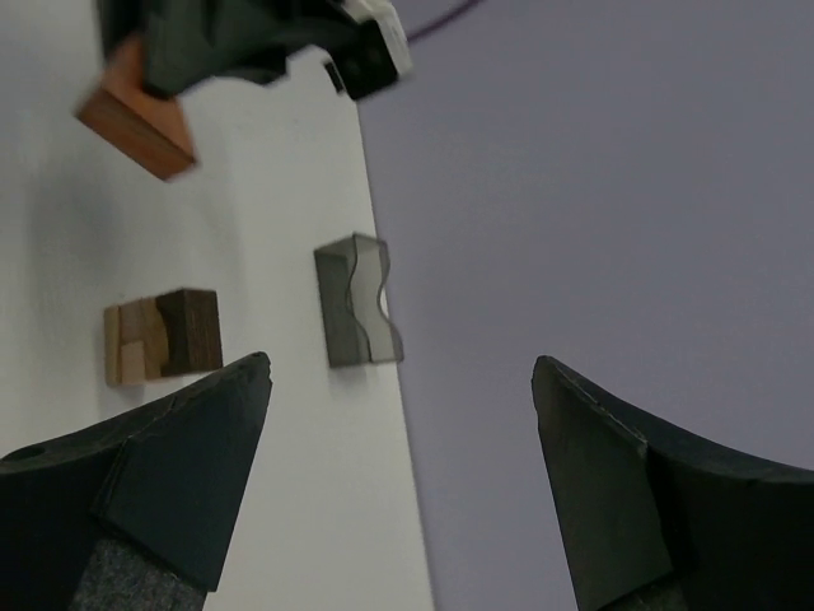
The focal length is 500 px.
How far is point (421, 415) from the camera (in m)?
0.74
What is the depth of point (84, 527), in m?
0.07
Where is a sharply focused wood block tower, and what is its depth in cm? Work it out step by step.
Pixel: (165, 336)
Edges: (154, 298), (168, 376)
Size in the image = sqrt((168 - 154)^2 + (376 - 298)^2) = 79 px
True size ≈ 5.8 cm
Depth = focal length * true size / size in the image = 500 * 5.8 / 79 = 36.7 cm
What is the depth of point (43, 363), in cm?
33.5
